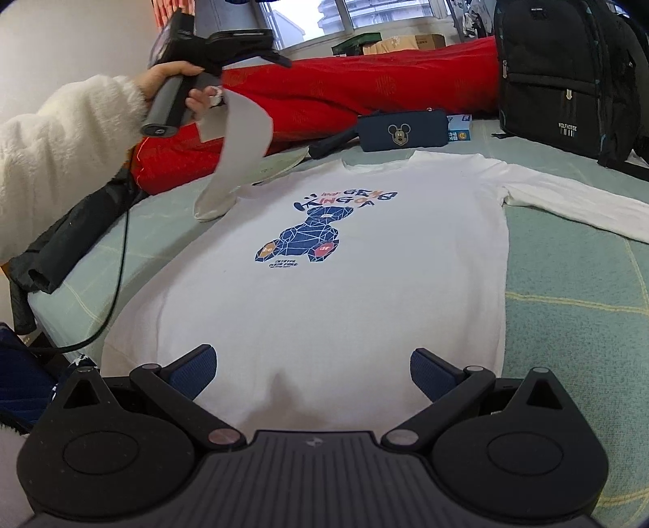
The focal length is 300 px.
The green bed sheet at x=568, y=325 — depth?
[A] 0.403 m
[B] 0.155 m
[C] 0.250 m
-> [B]
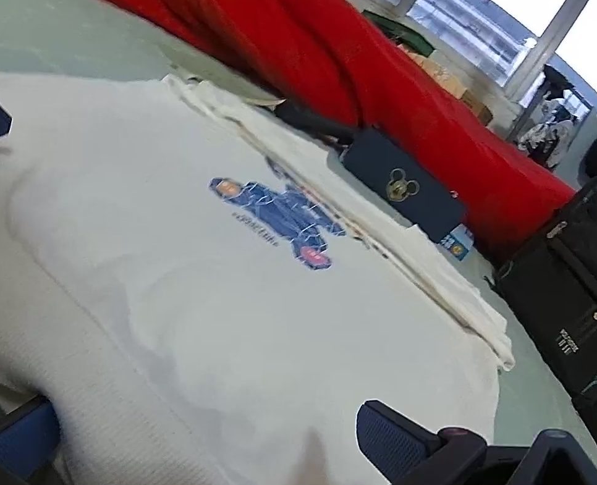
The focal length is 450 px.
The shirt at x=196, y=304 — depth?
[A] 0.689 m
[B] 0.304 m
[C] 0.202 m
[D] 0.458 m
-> [C]
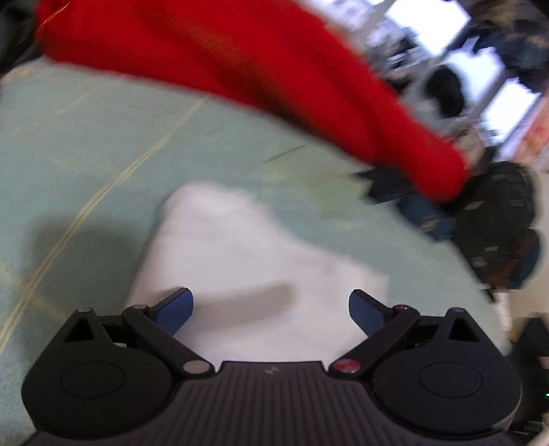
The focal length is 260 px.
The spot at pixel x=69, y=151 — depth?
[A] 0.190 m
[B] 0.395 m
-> [A]
